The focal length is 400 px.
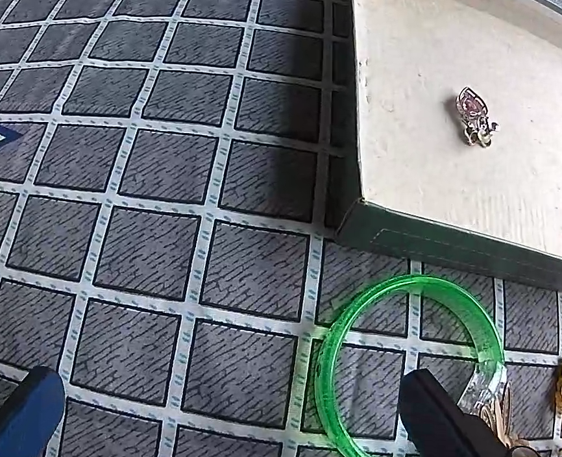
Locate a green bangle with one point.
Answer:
(325, 383)

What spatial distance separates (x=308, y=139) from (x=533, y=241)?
0.118m

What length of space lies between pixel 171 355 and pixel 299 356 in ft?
0.151

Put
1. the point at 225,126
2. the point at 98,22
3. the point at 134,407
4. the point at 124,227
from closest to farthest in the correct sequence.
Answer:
the point at 134,407
the point at 124,227
the point at 225,126
the point at 98,22

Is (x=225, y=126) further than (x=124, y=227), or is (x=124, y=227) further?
(x=225, y=126)

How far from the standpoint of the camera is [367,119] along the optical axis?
0.180m

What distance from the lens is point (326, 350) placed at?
0.136 meters

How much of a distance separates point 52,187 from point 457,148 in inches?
7.40

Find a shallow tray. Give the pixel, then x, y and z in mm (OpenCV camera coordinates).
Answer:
(452, 26), at (115, -132, 221)

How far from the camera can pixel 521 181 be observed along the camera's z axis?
17.8 centimetres

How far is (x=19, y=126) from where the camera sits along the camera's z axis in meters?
0.164

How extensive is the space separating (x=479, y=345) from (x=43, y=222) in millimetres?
187

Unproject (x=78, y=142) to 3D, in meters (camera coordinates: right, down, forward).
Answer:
(-0.091, -0.041, 0.164)

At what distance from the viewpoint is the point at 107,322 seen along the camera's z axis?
135 millimetres

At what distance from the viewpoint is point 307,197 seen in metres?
0.164

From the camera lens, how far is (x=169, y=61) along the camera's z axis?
18.7cm

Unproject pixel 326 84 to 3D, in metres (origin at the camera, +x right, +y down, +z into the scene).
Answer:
(0.024, -0.071, 0.189)

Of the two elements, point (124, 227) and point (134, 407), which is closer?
point (134, 407)

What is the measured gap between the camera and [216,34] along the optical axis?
0.198m
